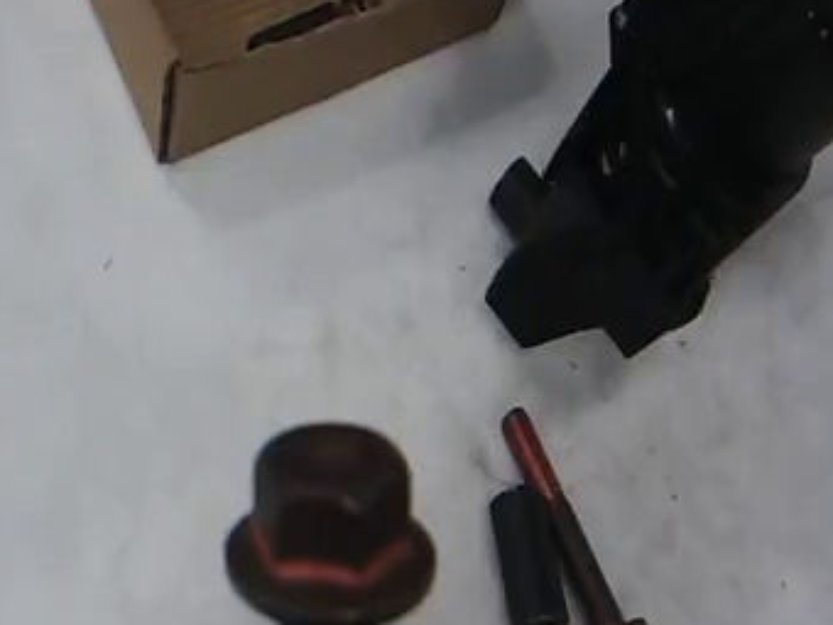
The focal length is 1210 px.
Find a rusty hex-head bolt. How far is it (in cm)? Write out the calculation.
Location: (334, 547)
Opposite edges: (331, 425), (331, 623)
Apparent size = 623 − 425 = 198 px
Actual size ≈ 1.7 cm
Depth = focal length × actual size ÷ apparent size = 1210 × 1.7 ÷ 198 = 10.4 cm
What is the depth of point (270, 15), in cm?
40.4
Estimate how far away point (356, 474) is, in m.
0.099
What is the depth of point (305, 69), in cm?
37.9
